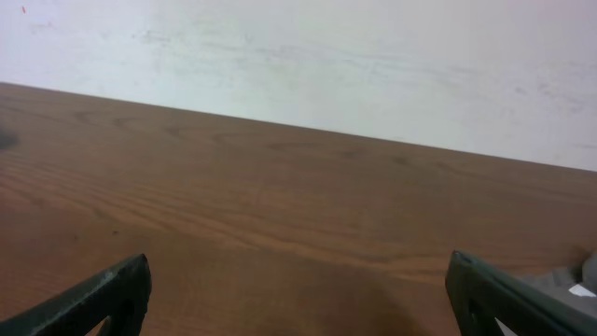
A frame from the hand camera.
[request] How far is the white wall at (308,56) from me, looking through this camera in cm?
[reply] 54.9
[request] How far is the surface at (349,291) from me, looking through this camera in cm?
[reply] 29.0
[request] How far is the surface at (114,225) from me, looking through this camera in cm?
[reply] 33.9
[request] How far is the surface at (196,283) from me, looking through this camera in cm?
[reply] 28.3
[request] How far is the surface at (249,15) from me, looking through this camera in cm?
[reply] 53.4
